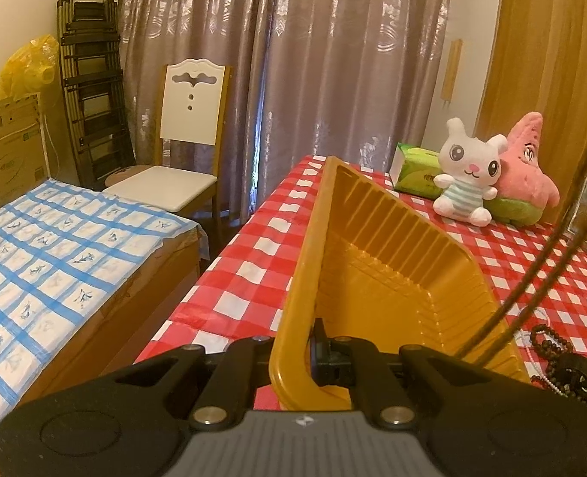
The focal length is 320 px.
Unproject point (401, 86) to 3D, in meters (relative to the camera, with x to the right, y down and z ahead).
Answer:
(0.495, -0.709, 1.300)

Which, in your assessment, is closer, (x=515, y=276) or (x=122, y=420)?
(x=122, y=420)

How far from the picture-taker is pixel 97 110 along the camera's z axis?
5.310ft

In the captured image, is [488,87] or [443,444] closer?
[443,444]

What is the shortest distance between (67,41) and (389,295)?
198.4 centimetres

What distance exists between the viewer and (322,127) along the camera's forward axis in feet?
4.93

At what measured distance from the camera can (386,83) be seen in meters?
1.32

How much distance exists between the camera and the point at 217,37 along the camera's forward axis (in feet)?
4.57

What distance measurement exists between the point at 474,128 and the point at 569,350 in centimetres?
52.1

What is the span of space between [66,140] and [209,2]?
1.08 metres

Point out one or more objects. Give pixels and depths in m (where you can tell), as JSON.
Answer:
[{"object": "yellow tray", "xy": [398, 274], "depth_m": 0.351}, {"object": "dark bead necklace", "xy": [546, 351]}]

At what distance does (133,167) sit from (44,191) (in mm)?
867

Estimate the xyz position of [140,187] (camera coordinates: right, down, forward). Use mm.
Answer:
(-654, -219, 1249)

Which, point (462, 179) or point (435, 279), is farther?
point (462, 179)

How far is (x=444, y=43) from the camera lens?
1.12m

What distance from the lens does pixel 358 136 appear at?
1492mm

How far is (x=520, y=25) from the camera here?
44.0cm

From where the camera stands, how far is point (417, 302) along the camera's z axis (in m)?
0.33
